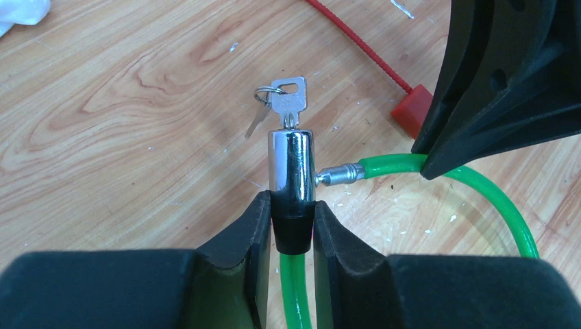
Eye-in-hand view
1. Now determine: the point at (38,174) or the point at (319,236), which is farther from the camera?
the point at (38,174)
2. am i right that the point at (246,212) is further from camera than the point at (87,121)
no
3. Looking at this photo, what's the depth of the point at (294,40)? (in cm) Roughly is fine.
~23 cm
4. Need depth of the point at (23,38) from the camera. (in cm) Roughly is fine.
~19 cm
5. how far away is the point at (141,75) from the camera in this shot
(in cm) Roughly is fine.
~20 cm
